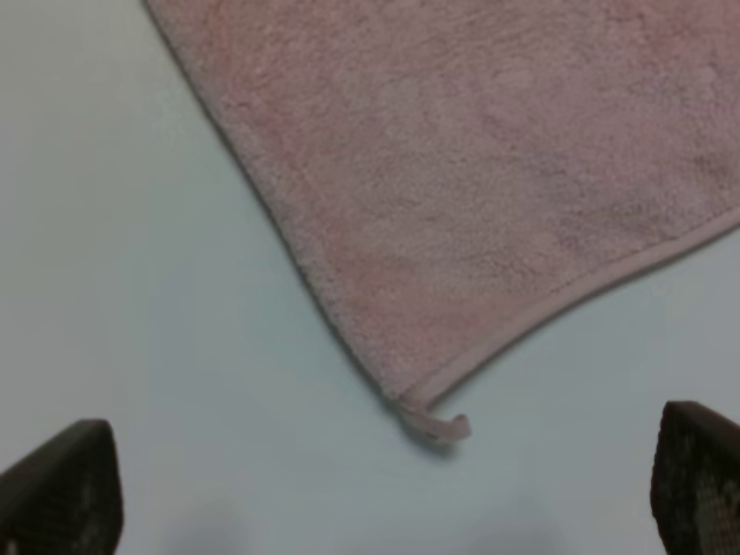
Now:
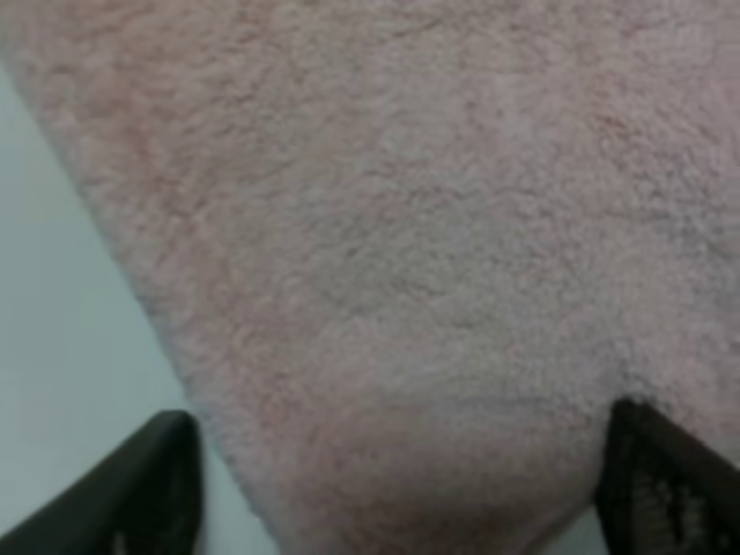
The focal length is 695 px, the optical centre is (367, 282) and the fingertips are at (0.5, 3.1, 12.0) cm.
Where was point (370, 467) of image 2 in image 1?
[390, 296]
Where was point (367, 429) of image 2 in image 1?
[387, 276]
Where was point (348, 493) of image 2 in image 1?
[377, 306]
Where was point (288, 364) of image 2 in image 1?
[348, 243]
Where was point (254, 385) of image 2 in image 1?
[333, 252]
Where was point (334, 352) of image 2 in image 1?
[370, 237]
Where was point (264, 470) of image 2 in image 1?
[338, 292]
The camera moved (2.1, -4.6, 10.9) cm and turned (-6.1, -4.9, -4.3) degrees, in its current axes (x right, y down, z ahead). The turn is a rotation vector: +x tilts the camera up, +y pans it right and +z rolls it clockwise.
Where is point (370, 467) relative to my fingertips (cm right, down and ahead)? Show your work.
In image 1: (390, 296)
Lens distortion: small
Corrected for the turn = (390, 296) rotated by (6.1, 4.9, 4.3) degrees = (452, 226)
Shift in y = 226 - 467 = -241 px
Pixels from centre = 226 - 282 = -56 px
Depth = (focal length * move down - pixels from centre * move ahead) / shift = (695 * (-4.6) - (-56) * 10.9) / (-241) = (-3197 - (-610.4)) / (-241) = -2586.6 / (-241) = 10.7 cm
Right of the camera = (x - centre x) * depth / focal length = (370 - 367) * 10.7 / 695 = 0.0 cm
Down from the camera = (y - centre y) * depth / focal length = (467 - 282) * 10.7 / 695 = 2.8 cm
From the fingertips = (right, down, depth) - fingertips = (0.0, 2.8, 10.7) - (0.5, 3.1, 12.0) = (-0.5, -0.3, -1.3) cm
Is that point where the fingertips would close? yes
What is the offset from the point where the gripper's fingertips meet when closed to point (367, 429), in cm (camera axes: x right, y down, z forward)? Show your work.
In image 1: (387, 276)
Lens distortion: small
Corrected for the turn = (387, 276) rotated by (6.1, 4.9, 4.3) degrees = (450, 205)
Shift in y = 205 - 429 = -224 px
Pixels from centre = 205 - 282 = -77 px
Depth = (focal length * move down - pixels from centre * move ahead) / shift = (695 * (-4.6) - (-77) * 10.9) / (-224) = (-3197 - (-839.3)) / (-224) = -2357.7 / (-224) = 10.5 cm
Right of the camera = (x - centre x) * depth / focal length = (367 - 367) * 10.5 / 695 = 0.0 cm
Down from the camera = (y - centre y) * depth / focal length = (429 - 282) * 10.5 / 695 = 2.2 cm
From the fingertips = (right, down, depth) - fingertips = (0.0, 2.2, 10.5) - (0.5, 3.1, 12.0) = (-0.5, -0.9, -1.5) cm
Is that point where the fingertips would close? maybe
